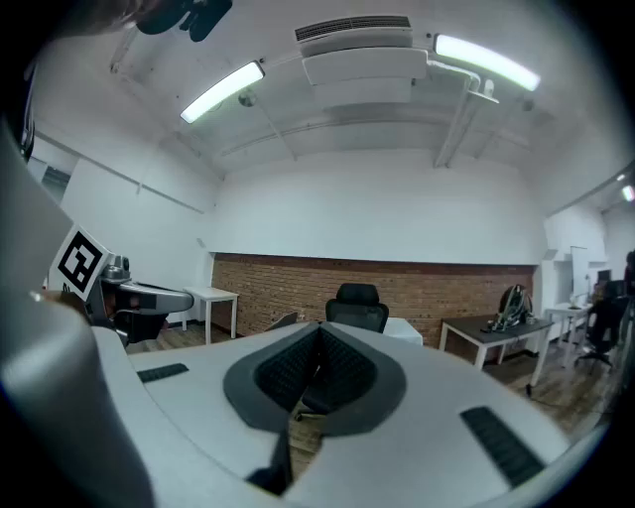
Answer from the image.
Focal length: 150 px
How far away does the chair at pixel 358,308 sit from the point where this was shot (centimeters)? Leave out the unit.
117.7
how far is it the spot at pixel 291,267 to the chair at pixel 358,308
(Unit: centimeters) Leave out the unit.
115.8
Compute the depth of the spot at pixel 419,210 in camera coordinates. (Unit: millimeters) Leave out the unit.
1562
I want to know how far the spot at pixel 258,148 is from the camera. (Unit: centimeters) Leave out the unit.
208.1
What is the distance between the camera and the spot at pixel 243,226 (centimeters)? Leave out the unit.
228.0
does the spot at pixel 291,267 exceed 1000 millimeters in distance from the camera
Yep.
